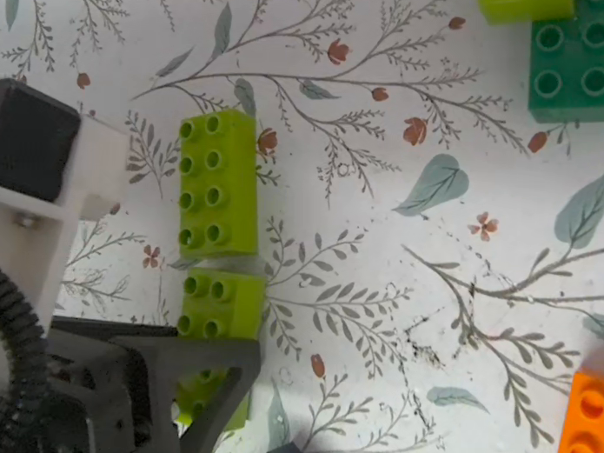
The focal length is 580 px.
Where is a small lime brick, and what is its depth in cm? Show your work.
Location: (217, 137)
Opposite edges: (218, 111), (218, 256)
Size in pixels = 256 - 111 = 145 px
Physical size ≈ 6.5 cm
Depth = focal length × physical size / size in pixels = 580 × 6.5 / 145 = 26.0 cm
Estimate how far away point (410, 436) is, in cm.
23.8
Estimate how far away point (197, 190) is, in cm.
27.8
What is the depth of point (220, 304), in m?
0.265
